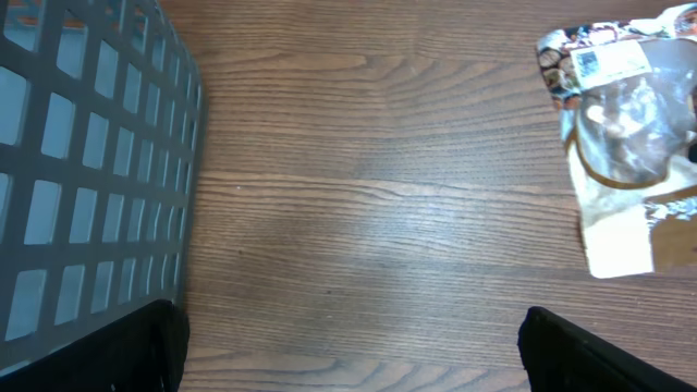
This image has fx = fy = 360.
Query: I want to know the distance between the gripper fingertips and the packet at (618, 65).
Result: About 39.6cm
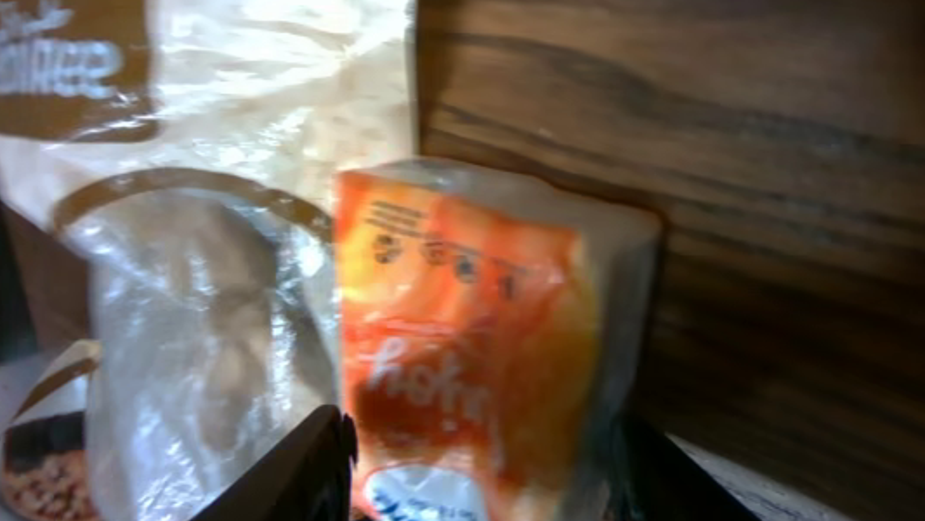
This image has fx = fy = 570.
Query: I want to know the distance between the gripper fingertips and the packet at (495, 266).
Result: About 3.5cm
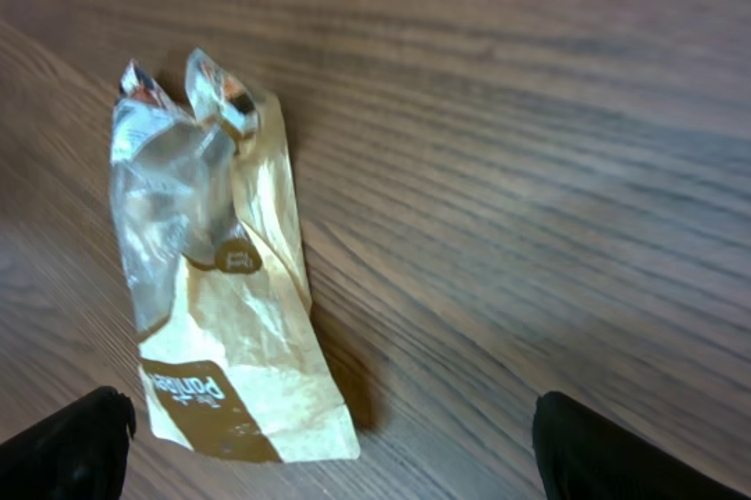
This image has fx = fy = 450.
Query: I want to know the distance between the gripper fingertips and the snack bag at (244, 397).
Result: About 12.1cm
